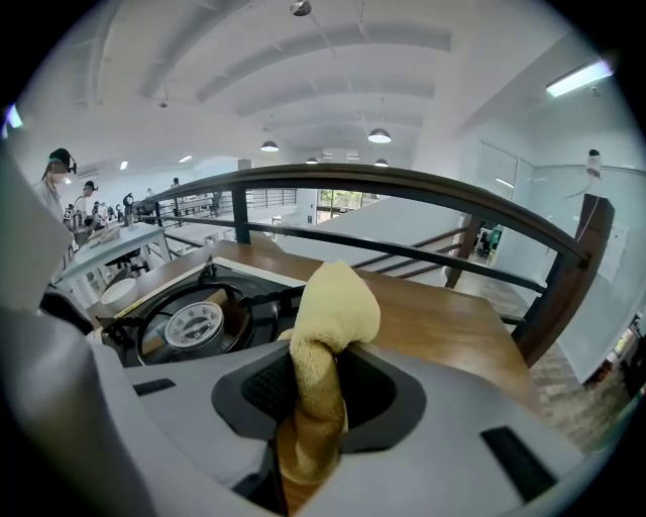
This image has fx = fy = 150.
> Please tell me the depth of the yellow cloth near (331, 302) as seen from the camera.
3.8 inches
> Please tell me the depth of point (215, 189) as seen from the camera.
24.3 inches
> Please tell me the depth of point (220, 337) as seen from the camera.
4.7 inches
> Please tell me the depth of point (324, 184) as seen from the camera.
17.6 inches
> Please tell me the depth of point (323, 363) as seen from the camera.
3.1 inches
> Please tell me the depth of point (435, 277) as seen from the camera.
74.7 inches
